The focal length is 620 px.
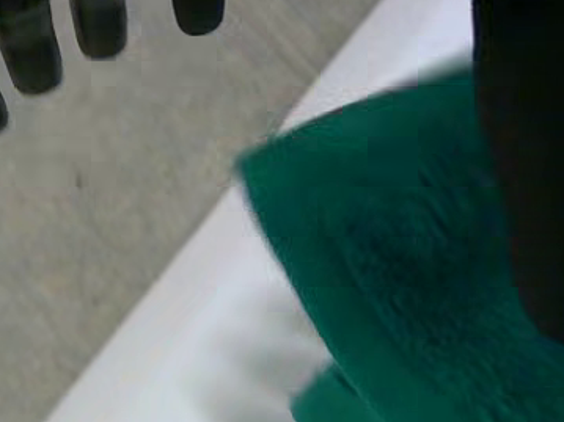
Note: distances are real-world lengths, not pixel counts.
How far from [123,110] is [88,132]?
1.33 inches

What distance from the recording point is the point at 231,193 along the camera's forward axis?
52.3cm

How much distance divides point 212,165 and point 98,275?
0.443ft

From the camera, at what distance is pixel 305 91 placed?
1.844 feet

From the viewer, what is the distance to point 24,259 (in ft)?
1.558

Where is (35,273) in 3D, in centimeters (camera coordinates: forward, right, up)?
(47.8, -19.9, -5.0)

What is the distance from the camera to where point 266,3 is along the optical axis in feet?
1.804

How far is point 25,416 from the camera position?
18.63 inches

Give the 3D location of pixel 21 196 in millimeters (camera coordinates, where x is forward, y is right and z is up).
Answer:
(474, -207, 12)

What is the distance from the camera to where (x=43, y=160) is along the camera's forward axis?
0.481 meters

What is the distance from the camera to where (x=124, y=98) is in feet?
1.656

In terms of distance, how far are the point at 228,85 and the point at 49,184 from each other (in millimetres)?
173

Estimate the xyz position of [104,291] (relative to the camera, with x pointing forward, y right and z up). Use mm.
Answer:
(498, -148, -67)

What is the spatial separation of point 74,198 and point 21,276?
7.6cm

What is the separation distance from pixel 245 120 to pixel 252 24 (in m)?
0.082

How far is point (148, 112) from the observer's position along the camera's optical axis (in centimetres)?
51.2

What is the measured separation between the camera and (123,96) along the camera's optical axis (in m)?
0.504

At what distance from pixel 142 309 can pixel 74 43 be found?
0.721ft
